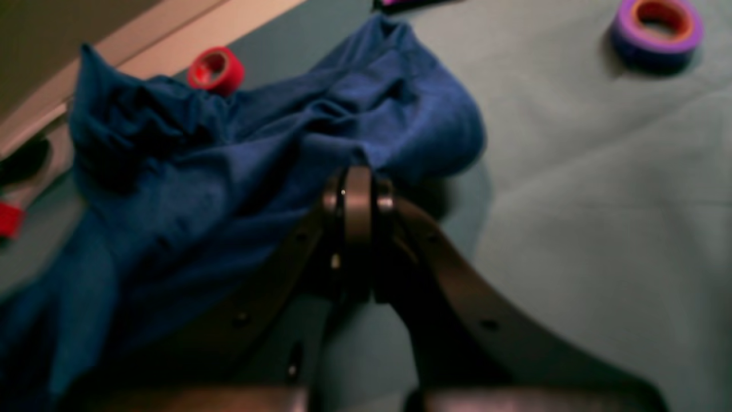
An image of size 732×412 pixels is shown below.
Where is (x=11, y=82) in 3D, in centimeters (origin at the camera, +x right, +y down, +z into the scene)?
(-47.3, -16.6, 40.6)

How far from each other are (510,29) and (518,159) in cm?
10.8

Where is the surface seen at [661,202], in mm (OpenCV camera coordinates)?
(154, -2, 162)

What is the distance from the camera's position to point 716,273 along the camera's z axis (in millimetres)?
143

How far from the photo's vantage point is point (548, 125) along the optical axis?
7.64 inches

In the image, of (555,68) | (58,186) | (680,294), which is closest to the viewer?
(680,294)

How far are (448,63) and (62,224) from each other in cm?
36.3

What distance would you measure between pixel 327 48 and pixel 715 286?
291 mm

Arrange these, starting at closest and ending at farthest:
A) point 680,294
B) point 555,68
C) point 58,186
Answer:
1. point 680,294
2. point 555,68
3. point 58,186

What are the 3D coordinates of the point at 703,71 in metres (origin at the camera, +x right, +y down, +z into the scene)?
(0.198, -0.079, 0.180)

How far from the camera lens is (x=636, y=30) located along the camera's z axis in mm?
189

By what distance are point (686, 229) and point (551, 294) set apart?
0.241ft

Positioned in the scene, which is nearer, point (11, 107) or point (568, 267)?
point (568, 267)

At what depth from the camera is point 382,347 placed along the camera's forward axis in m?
0.18

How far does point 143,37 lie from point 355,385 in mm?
436

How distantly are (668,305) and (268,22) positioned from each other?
0.37m

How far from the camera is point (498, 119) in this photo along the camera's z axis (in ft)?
0.67

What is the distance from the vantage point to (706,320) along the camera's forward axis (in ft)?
0.45

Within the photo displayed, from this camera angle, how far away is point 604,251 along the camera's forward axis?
0.528ft

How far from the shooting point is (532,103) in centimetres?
20.2

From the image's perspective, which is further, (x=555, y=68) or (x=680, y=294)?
(x=555, y=68)

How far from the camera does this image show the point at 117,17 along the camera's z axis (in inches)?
15.08

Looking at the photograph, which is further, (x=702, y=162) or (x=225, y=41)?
(x=225, y=41)
